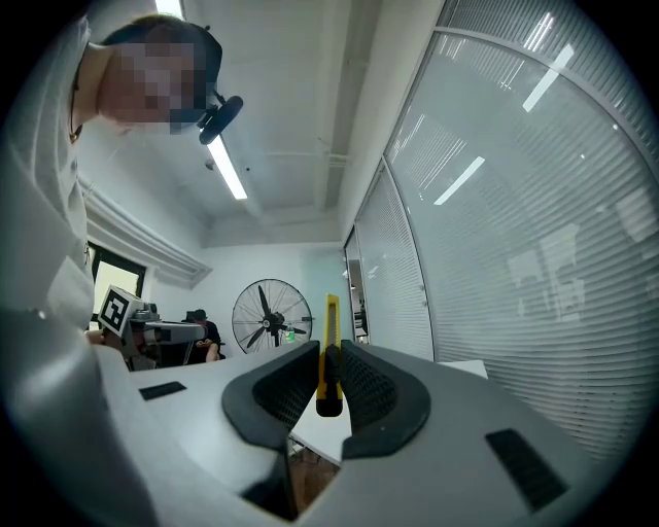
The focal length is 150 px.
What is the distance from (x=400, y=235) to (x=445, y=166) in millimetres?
614

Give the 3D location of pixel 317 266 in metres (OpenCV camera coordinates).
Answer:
(-0.263, 0.101, 3.057)

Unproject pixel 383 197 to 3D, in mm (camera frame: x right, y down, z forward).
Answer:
(517, -629, 1419)

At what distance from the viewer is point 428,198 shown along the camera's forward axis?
2.632 ft

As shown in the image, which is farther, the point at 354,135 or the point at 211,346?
the point at 354,135

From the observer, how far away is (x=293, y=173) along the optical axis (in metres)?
2.696

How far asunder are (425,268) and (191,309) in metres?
3.869

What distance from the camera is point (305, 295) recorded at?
282.3 centimetres

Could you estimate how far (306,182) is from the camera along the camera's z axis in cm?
296.9

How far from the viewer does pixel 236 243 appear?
3091mm

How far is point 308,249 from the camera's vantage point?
317.2 centimetres

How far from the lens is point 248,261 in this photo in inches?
115.60

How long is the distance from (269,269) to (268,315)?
5.877ft

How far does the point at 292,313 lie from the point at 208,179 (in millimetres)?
2949

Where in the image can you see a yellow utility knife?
(331,327)

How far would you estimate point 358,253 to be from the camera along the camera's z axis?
2.209 metres

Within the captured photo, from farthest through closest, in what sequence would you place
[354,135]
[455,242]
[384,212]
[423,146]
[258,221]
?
[258,221]
[354,135]
[384,212]
[423,146]
[455,242]

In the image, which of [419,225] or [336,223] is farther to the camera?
[336,223]
